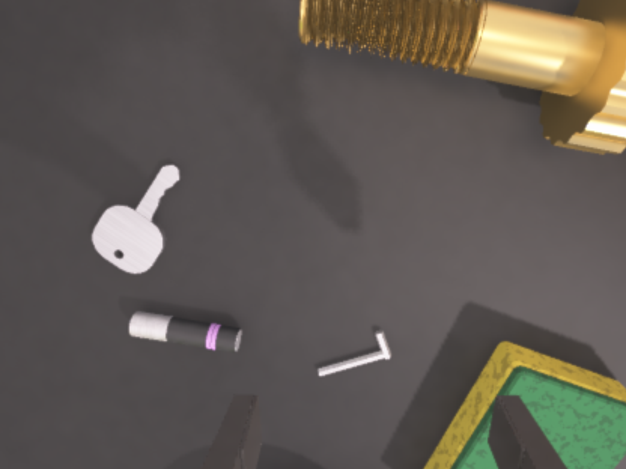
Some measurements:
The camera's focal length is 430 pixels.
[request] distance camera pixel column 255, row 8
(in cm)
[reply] Roughly 14.9 centimeters.
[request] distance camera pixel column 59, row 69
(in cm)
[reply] Roughly 16.1 centimeters.
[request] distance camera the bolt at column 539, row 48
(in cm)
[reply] Roughly 11.4 centimeters.
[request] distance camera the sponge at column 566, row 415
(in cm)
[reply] Roughly 15.5 centimeters.
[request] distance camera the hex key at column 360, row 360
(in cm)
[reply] Roughly 18.1 centimeters.
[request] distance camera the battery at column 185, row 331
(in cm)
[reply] Roughly 17.7 centimeters.
